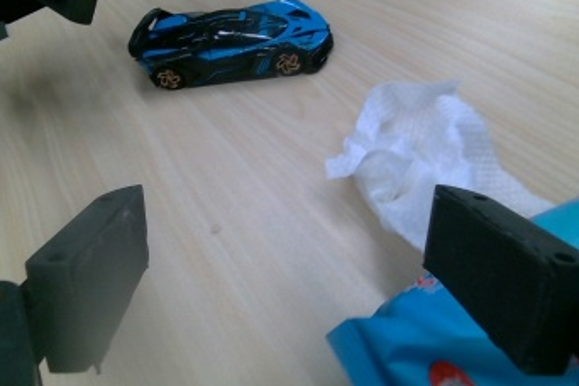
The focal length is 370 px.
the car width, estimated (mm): 56
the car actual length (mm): 149
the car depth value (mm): 263
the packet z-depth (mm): 103
